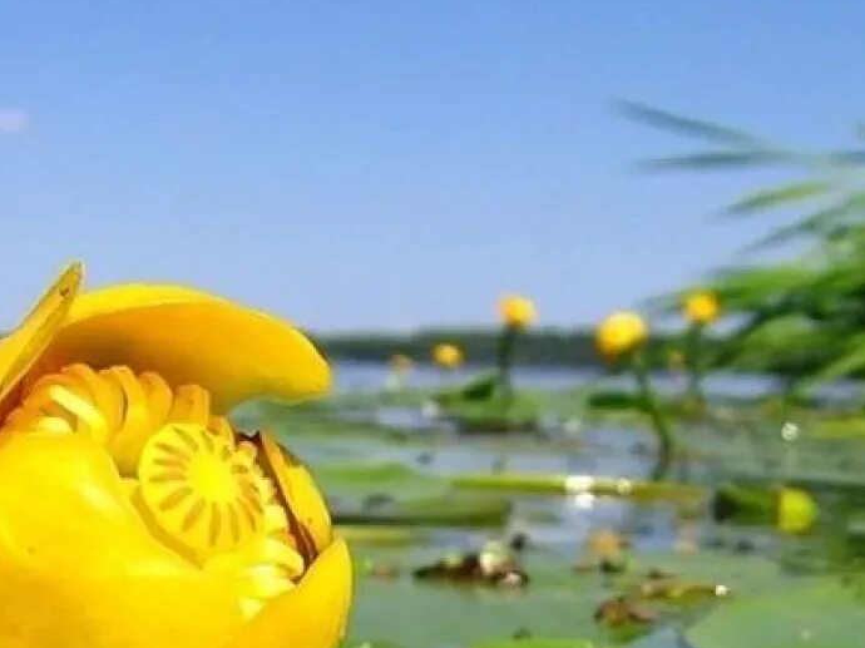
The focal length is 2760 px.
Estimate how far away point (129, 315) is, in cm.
20.2
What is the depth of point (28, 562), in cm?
19.0
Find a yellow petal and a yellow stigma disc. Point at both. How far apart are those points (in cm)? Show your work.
Yellow petal: pixel (64, 611), depth ≈ 19.1 cm
Yellow stigma disc: pixel (201, 491), depth ≈ 19.8 cm
Gap in the image plane ≈ 1.2 cm
Depth gap = 19.8 - 19.1 = 0.7 cm
Total distance = √(gap in the image plane² + depth gap²) = √(1.2² + 0.7²) = 1.4 cm
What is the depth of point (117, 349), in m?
0.205
